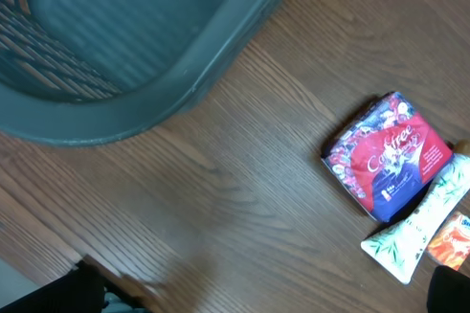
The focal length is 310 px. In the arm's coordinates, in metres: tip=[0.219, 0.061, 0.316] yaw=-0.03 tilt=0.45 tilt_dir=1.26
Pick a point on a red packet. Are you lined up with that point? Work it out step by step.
Red packet: pixel (454, 242)
Going straight down, the gripper lands at: (227, 192)
Error right in the picture ≈ 0.311 m
Error up in the picture ≈ -0.067 m
Picture right, in the arm's axes = (cos(yaw), sin(yaw)) = (cos(-0.03), sin(-0.03)) = (1.000, -0.030)
Picture up, in the arm's axes = (-sin(yaw), cos(yaw)) = (0.030, 1.000)
Move = error right × picture right + error up × picture up = 0.311 × (1.000, -0.030) + (-0.067) × (0.030, 1.000) = (0.309, -0.076) m
Target = tip + move = (0.219, 0.061) + (0.309, -0.076) = (0.528, -0.015) m
Distance to move = √(0.309² + (-0.076)²) = 0.318 m
Lined up (within 0.02 m)? 0.318 ≥ 0.02, so no
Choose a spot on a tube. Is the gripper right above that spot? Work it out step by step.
Tube: pixel (396, 245)
Going straight down, the gripper lands at: (227, 192)
Error right in the picture ≈ 0.219 m
Error up in the picture ≈ -0.065 m
Picture right, in the arm's axes = (cos(yaw), sin(yaw)) = (cos(-0.03), sin(-0.03)) = (1.000, -0.030)
Picture up, in the arm's axes = (-sin(yaw), cos(yaw)) = (0.030, 1.000)
Move = error right × picture right + error up × picture up = 0.219 × (1.000, -0.030) + (-0.065) × (0.030, 1.000) = (0.217, -0.072) m
Target = tip + move = (0.219, 0.061) + (0.217, -0.072) = (0.436, -0.011) m
Distance to move = √(0.217² + (-0.072)²) = 0.229 m
Lined up (within 0.02 m)? 0.229 ≥ 0.02, so no
